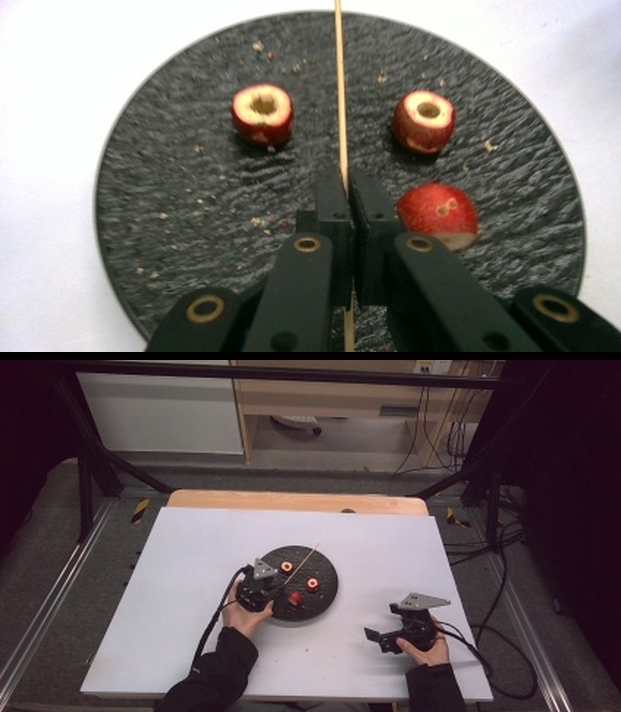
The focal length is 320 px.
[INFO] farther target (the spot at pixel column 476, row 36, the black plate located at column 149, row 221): The spot at pixel column 476, row 36.
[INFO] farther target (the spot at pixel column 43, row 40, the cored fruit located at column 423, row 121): The spot at pixel column 43, row 40.
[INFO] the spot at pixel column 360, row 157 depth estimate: 6.2 in.
